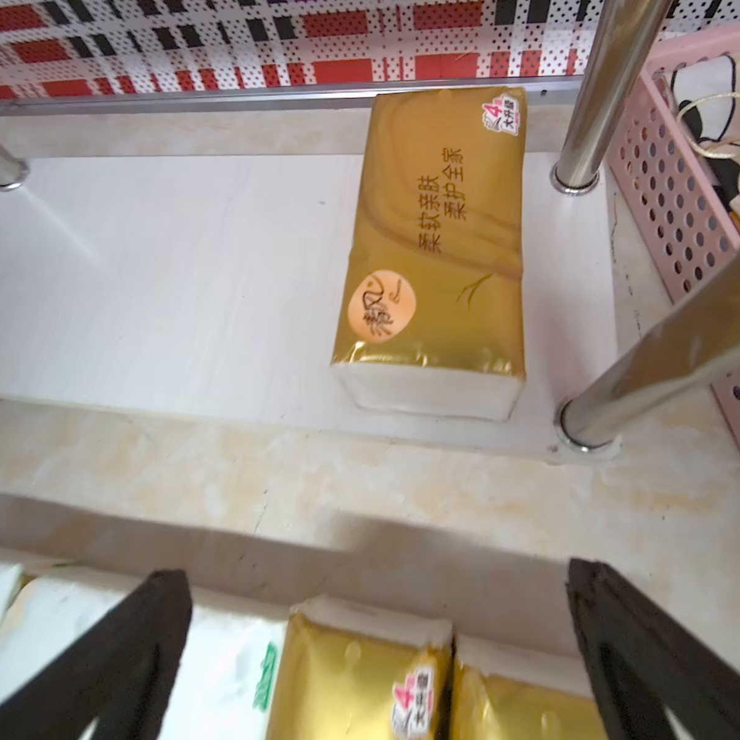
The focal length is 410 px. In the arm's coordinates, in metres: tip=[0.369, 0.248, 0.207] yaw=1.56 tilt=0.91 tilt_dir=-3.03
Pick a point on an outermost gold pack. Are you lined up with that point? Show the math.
Outermost gold pack: at (435, 268)
Spot straight below the gripper: (424, 583)
Gap right in the picture ≈ 0.019 m
Gap up in the picture ≈ 0.119 m
Picture right, in the arm's axes = (cos(yaw), sin(yaw)) = (cos(1.56), sin(1.56)) = (0.011, 1.000)
Picture up, in the arm's axes = (-sin(yaw), cos(yaw)) = (-1.000, 0.011)
Move = gap right * picture right + gap up * picture up = 0.019 * (0.011, 1.000) + 0.119 * (-1.000, 0.011) = (-0.119, 0.020) m
Target = tip + move = (0.369, 0.248) + (-0.119, 0.020) = (0.250, 0.268) m
Distance to move = sqrt((-0.119)^2 + 0.020^2) = 0.121 m
Lined up (within 0.02 m)? 0.121 >= 0.02, so no
